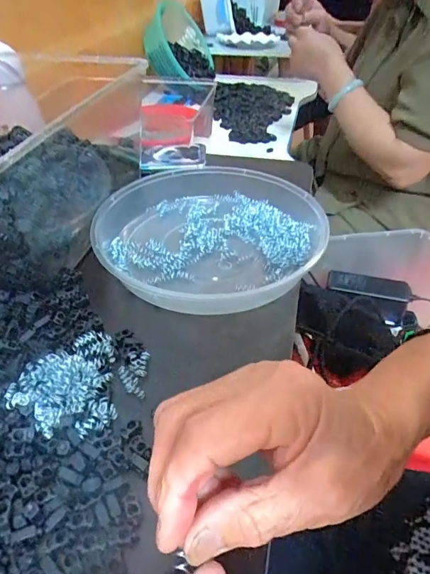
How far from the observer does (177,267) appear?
0.40 meters

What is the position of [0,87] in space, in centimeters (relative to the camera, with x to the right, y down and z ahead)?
(-28.9, -26.8, 53.5)

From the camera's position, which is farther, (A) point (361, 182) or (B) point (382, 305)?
(A) point (361, 182)

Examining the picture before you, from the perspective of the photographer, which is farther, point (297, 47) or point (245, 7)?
point (245, 7)

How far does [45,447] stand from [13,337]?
0.10 metres

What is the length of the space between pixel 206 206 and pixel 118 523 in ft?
1.15

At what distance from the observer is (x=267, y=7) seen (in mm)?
1592

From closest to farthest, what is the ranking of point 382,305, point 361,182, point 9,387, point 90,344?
point 9,387
point 90,344
point 382,305
point 361,182

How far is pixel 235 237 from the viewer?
1.441 ft

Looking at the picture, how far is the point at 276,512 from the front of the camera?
5.99 inches

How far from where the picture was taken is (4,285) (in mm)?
344

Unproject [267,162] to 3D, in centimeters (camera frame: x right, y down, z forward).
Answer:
(8.1, -19.2, 61.3)

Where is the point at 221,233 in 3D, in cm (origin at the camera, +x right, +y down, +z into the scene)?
(0.7, -5.9, 44.0)

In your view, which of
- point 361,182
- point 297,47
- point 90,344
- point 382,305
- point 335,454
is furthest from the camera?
point 361,182

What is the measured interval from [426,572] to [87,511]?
8.58 inches

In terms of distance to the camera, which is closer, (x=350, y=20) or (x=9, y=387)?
(x=9, y=387)

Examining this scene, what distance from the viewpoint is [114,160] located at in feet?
1.50

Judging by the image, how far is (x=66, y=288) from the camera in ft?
1.22

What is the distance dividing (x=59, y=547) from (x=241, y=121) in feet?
3.18

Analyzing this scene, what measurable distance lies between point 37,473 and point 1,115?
50.8 centimetres

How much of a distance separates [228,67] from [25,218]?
1.69 meters

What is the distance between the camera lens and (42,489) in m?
0.24

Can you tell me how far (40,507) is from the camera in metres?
0.23
